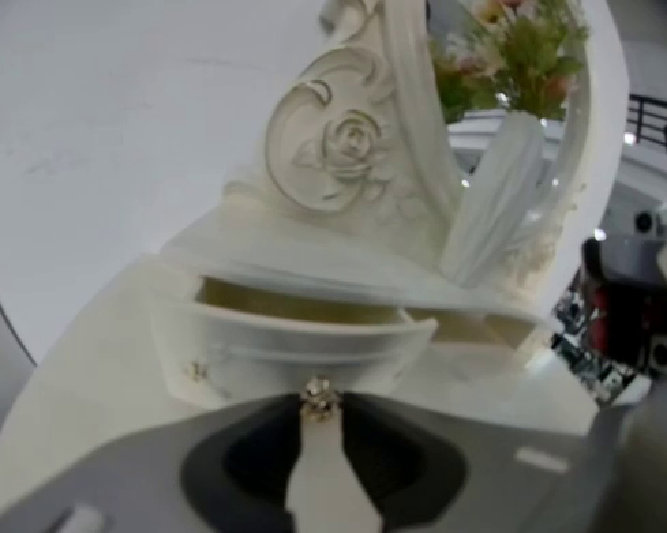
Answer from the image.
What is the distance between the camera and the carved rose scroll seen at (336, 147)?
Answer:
roughly 18.9 cm
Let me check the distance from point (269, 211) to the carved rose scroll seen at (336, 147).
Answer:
roughly 9.3 cm
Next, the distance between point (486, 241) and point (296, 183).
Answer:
roughly 20.4 cm
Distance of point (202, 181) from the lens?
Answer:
roughly 20.4 cm
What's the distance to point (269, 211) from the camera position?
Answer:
roughly 21.1 cm
